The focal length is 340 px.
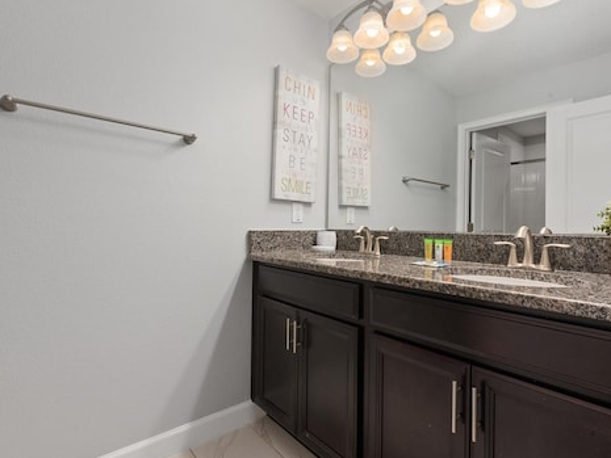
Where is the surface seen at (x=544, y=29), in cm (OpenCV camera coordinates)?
(94, -79, 125)

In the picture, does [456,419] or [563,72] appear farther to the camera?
[563,72]

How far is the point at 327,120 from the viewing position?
2.08 metres

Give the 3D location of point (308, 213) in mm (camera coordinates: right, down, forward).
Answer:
(24, -98, 2015)

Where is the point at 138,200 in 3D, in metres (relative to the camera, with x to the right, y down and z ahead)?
(-0.69, -0.12, 1.46)

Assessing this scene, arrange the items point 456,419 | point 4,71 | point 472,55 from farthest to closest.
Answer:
point 472,55 > point 4,71 > point 456,419

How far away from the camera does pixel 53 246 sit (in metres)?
1.28

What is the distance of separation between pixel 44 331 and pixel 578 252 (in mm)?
1914

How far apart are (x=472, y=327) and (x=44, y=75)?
5.34 ft

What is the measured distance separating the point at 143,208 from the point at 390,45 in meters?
1.47

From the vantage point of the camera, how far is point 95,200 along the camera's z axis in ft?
4.45

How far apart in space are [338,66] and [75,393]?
2.09 metres

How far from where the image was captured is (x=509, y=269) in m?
1.23

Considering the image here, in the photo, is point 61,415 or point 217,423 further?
point 217,423

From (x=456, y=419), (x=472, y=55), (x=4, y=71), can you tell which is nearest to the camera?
(x=456, y=419)

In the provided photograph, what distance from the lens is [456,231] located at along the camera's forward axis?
1.52 meters

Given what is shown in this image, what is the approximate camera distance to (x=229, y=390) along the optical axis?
1.74 m

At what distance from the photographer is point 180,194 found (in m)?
1.56

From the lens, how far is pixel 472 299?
2.78ft

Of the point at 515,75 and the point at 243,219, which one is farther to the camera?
the point at 243,219

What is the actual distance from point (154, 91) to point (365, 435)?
1595 millimetres

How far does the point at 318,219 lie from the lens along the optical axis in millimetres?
2064

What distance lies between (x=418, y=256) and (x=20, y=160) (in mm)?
1672
